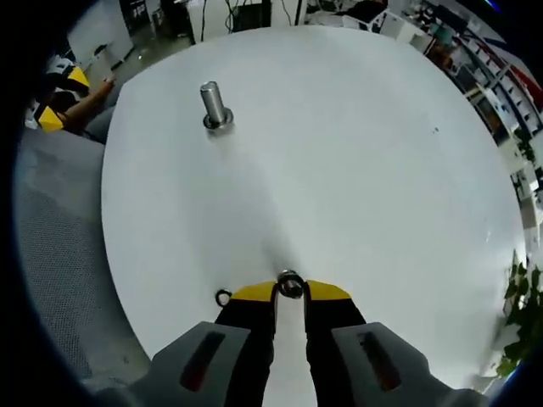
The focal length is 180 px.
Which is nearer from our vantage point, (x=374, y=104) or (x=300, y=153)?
(x=300, y=153)

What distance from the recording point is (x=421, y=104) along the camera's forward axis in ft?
0.844

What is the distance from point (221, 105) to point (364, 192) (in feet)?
0.605

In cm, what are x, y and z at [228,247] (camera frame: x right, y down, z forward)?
(-5.2, 4.2, 16.1)

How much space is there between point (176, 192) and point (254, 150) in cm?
10.0

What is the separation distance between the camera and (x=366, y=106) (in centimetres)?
23.0

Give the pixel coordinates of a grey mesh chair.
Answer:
(51, 280)

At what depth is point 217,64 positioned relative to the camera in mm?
250

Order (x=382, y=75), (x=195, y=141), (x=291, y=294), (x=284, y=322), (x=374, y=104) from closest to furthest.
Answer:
(x=291, y=294), (x=284, y=322), (x=195, y=141), (x=374, y=104), (x=382, y=75)

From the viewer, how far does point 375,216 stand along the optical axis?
0.178 meters

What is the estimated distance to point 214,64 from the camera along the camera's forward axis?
250 millimetres

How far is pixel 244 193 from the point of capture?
17.8 centimetres

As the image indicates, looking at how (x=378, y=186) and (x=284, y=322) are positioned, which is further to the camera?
(x=378, y=186)

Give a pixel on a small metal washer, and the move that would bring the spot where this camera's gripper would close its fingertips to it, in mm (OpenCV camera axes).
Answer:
(288, 283), offset (-7, 2, -9)

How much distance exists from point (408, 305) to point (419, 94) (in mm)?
434

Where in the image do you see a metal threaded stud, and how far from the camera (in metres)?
(212, 105), 0.157 metres

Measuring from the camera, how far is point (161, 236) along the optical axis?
15.9 cm

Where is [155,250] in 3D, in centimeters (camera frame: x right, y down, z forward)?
(-13.9, 5.2, 15.4)

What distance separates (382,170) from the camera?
19.5 cm

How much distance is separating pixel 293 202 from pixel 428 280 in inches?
7.94
